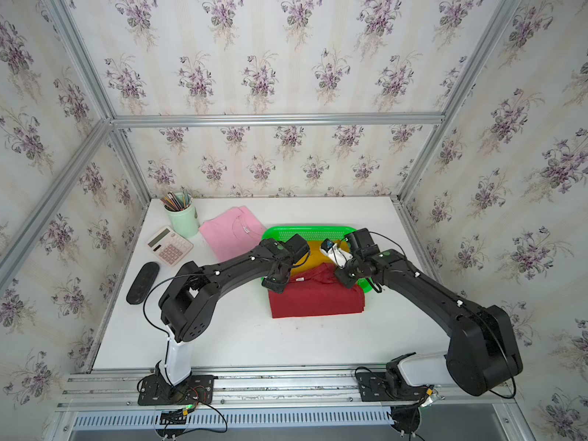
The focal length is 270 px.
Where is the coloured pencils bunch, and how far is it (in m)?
(171, 202), 1.025 m
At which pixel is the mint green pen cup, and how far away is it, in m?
(185, 222), 1.046 m
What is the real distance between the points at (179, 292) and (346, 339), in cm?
58.5
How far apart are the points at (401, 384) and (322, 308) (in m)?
0.27
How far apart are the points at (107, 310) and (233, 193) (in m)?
0.68
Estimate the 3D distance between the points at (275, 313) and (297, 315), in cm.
7.2
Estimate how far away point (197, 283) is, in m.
0.53
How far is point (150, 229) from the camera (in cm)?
109.9
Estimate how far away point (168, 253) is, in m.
1.02
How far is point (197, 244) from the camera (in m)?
1.07
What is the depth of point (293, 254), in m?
0.70
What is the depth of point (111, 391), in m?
0.76
